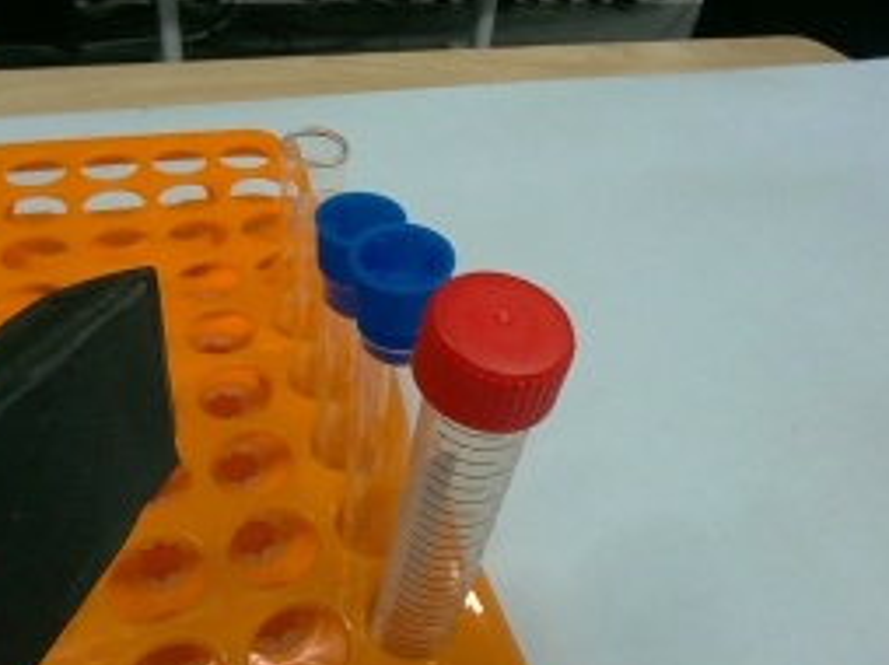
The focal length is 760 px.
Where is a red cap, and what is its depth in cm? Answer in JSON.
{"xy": [491, 355], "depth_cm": 9.5}
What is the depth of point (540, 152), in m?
0.411
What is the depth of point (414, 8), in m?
2.280
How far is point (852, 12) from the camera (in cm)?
126.1
